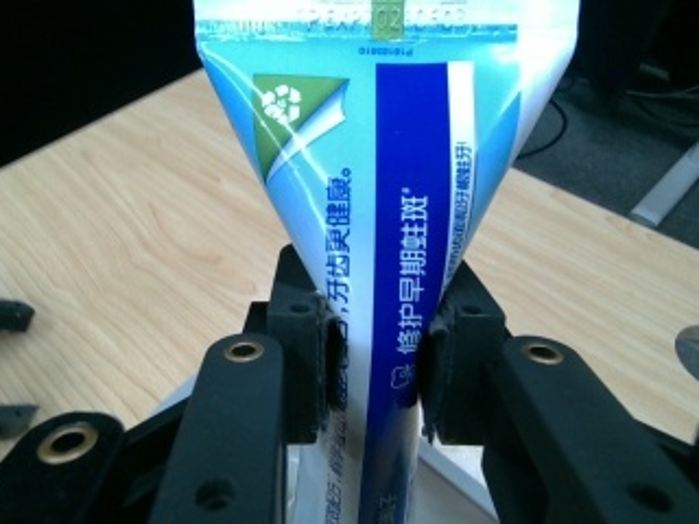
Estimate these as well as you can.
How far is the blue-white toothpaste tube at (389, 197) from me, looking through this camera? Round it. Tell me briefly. Depth: 3 inches.
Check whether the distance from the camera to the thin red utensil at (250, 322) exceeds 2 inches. I can't answer that: there isn't a thin red utensil in the photo.
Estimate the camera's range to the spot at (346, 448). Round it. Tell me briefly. Roughly 4 inches.
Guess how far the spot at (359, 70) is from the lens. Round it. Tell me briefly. I'd estimate 3 inches.
